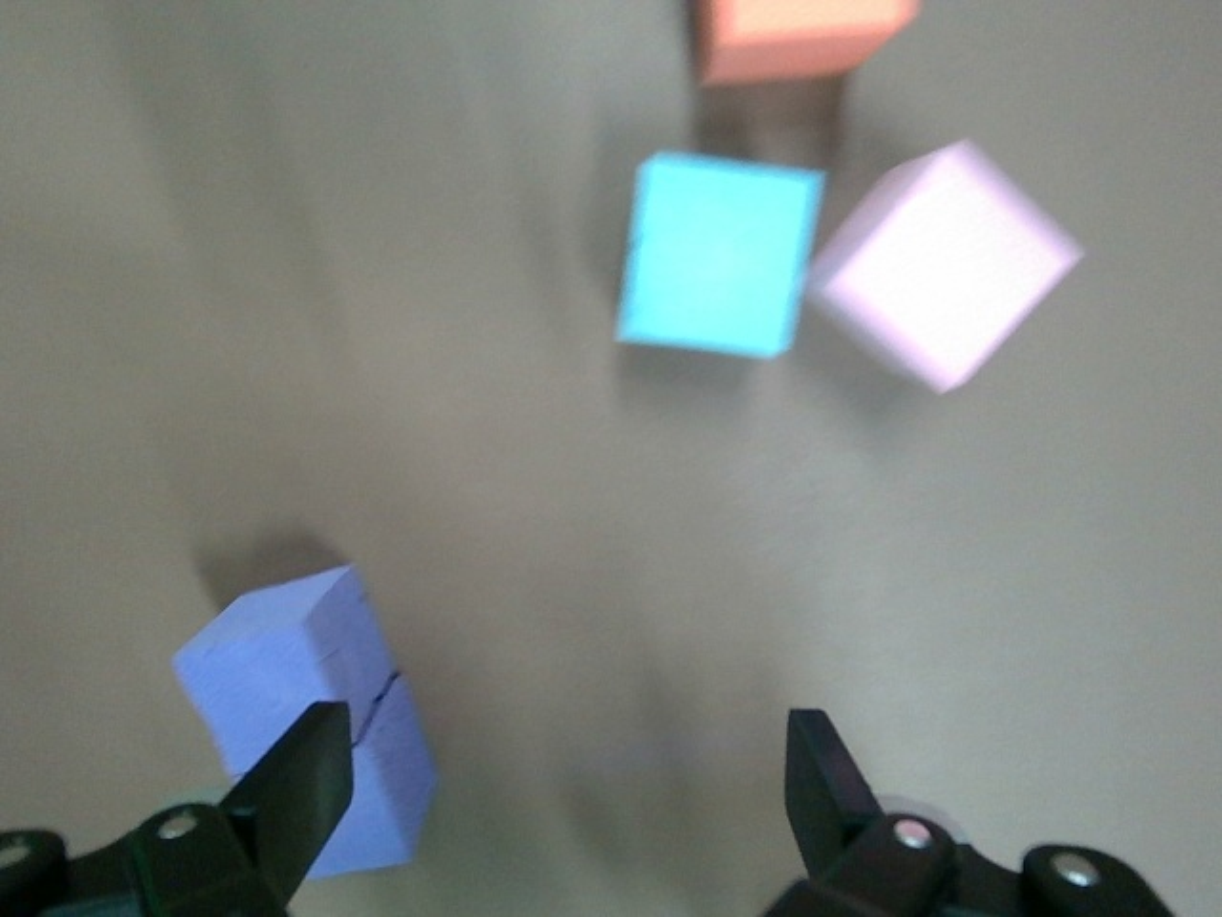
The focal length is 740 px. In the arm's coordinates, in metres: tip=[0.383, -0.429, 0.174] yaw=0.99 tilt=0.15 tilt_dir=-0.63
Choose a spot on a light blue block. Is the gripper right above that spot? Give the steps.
Light blue block: pixel (722, 228)
Spot straight below the gripper: (597, 508)
Error right in the picture ≈ 0.049 m
Error up in the picture ≈ 0.117 m
Picture right, in the arm's axes = (cos(yaw), sin(yaw)) = (cos(0.99), sin(0.99)) = (0.549, 0.836)
Picture up, in the arm's axes = (-sin(yaw), cos(yaw)) = (-0.836, 0.549)
Move = error right × picture right + error up × picture up = 0.049 × (0.549, 0.836) + 0.117 × (-0.836, 0.549) = (-0.071, 0.105) m
Goal = tip + move = (0.383, -0.429) + (-0.071, 0.105) = (0.312, -0.324) m
Length of the move = √((-0.071)² + 0.105²) = 0.127 m
Lined up (within 0.02 m)? 0.127 ≥ 0.02, so no
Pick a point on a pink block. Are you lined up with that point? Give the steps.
Pink block: pixel (948, 256)
Spot straight below the gripper: (597, 508)
Error right in the picture ≈ 0.125 m
Error up in the picture ≈ 0.106 m
Picture right, in the arm's axes = (cos(yaw), sin(yaw)) = (cos(0.99), sin(0.99)) = (0.549, 0.836)
Picture up, in the arm's axes = (-sin(yaw), cos(yaw)) = (-0.836, 0.549)
Move = error right × picture right + error up × picture up = 0.125 × (0.549, 0.836) + 0.106 × (-0.836, 0.549) = (-0.020, 0.163) m
Goal = tip + move = (0.383, -0.429) + (-0.020, 0.163) = (0.363, -0.266) m
Length of the move = √((-0.020)² + 0.163²) = 0.164 m
Lined up (within 0.02 m)? 0.164 ≥ 0.02, so no
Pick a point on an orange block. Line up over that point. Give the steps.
Orange block: pixel (753, 39)
Spot straight below the gripper: (597, 508)
Error right in the picture ≈ 0.058 m
Error up in the picture ≈ 0.177 m
Picture right, in the arm's axes = (cos(yaw), sin(yaw)) = (cos(0.99), sin(0.99)) = (0.549, 0.836)
Picture up, in the arm's axes = (-sin(yaw), cos(yaw)) = (-0.836, 0.549)
Move = error right × picture right + error up × picture up = 0.058 × (0.549, 0.836) + 0.177 × (-0.836, 0.549) = (-0.116, 0.146) m
Goal = tip + move = (0.383, -0.429) + (-0.116, 0.146) = (0.267, -0.283) m
Length of the move = √((-0.116)² + 0.146²) = 0.186 m
Lined up to begin with (within 0.02 m)? 0.186 ≥ 0.02, so no
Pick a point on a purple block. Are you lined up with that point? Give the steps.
Purple block: pixel (375, 835)
Spot straight below the gripper: (597, 508)
Error right in the picture ≈ -0.098 m
Error up in the picture ≈ -0.130 m
Picture right, in the arm's axes = (cos(yaw), sin(yaw)) = (cos(0.99), sin(0.99)) = (0.549, 0.836)
Picture up, in the arm's axes = (-sin(yaw), cos(yaw)) = (-0.836, 0.549)
Move = error right × picture right + error up × picture up = -0.098 × (0.549, 0.836) + (-0.130) × (-0.836, 0.549) = (0.055, -0.153) m
Goal = tip + move = (0.383, -0.429) + (0.055, -0.153) = (0.438, -0.582) m
Length of the move = √(0.055² + (-0.153)²) = 0.163 m
Lined up (within 0.02 m)? 0.163 ≥ 0.02, so no
